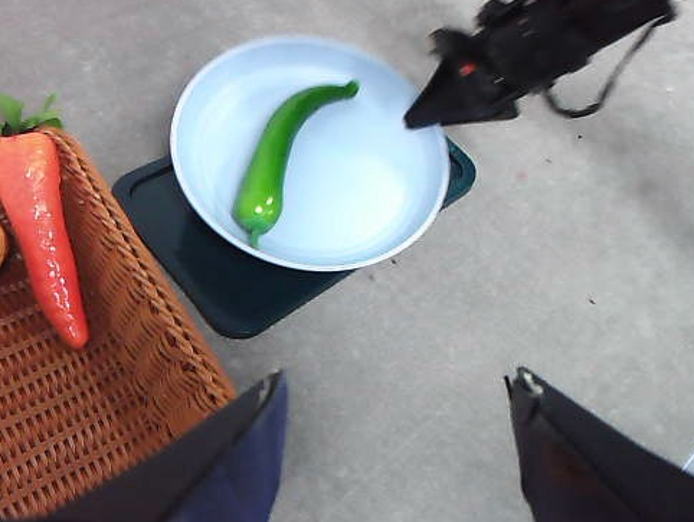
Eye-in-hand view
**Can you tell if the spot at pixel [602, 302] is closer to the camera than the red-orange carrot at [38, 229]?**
no

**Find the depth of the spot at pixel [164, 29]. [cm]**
60.2 cm

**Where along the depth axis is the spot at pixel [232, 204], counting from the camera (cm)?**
48.6 cm

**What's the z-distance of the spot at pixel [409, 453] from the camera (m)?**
0.427 m

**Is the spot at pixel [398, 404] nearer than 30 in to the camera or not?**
yes

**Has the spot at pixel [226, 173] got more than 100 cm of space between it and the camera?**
no

